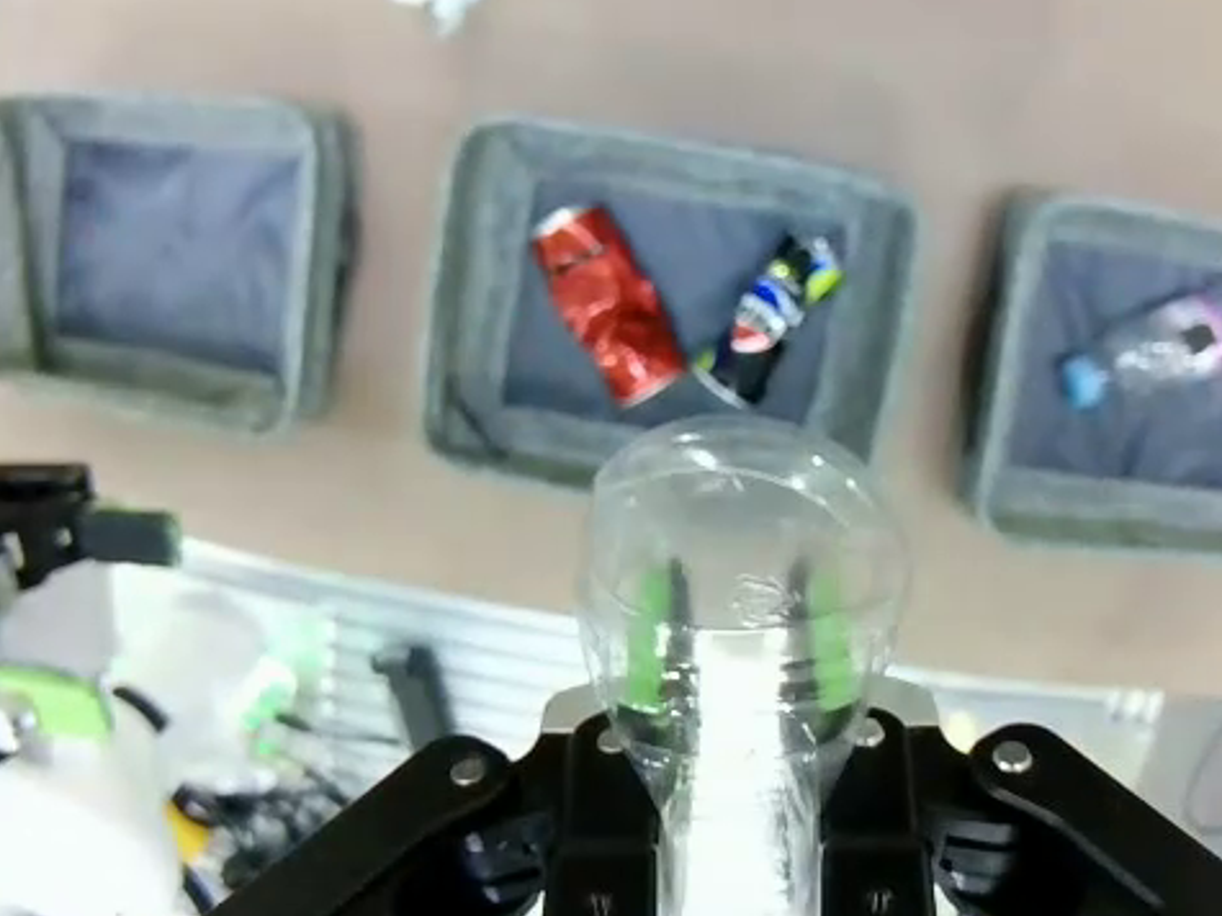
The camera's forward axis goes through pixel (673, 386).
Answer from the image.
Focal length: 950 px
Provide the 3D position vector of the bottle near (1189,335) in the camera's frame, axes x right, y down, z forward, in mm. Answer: (344, -37, 557)
